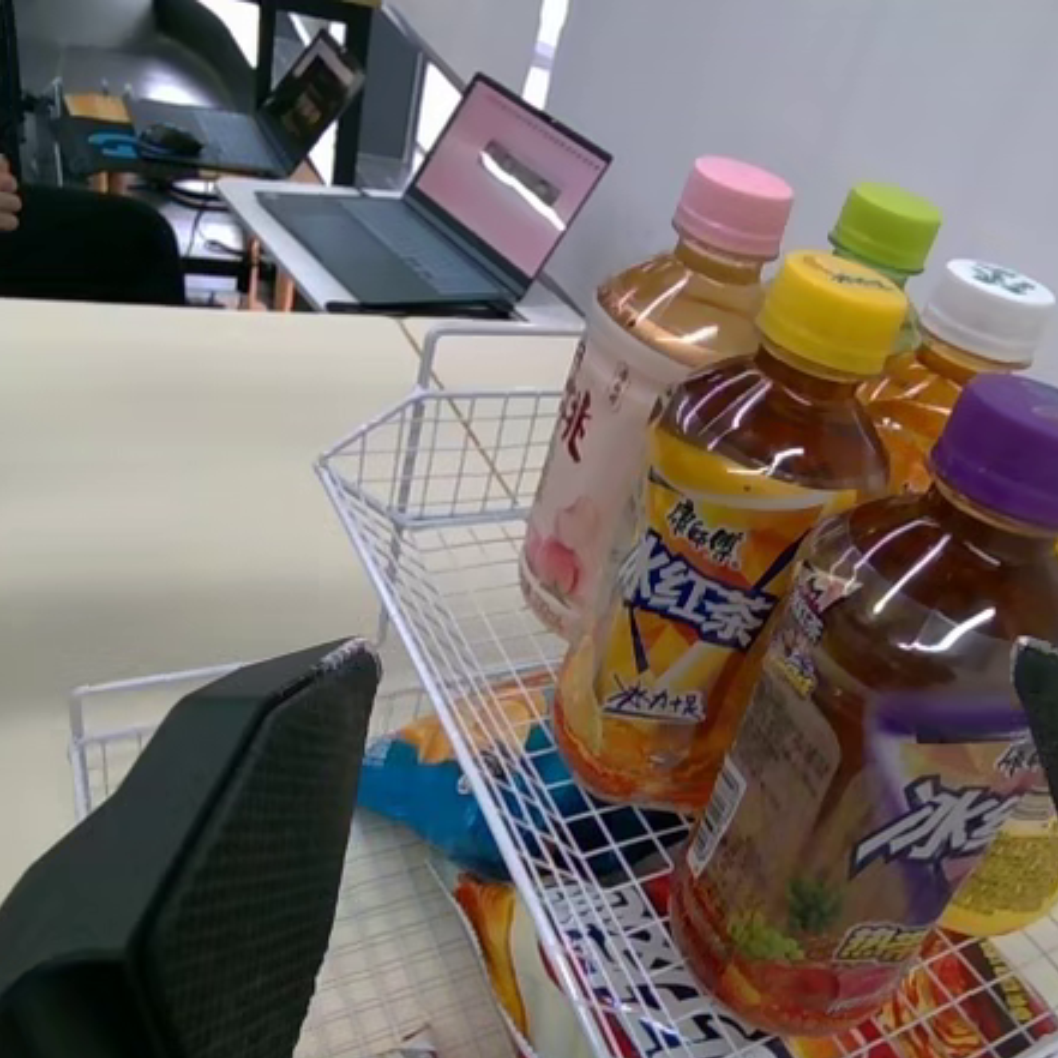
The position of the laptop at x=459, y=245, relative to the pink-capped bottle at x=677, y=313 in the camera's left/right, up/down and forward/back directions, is 234 mm to the left, 357 mm up and 943 mm forward.
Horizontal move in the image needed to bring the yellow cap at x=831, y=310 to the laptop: left.
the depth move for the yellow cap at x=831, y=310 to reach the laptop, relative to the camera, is farther
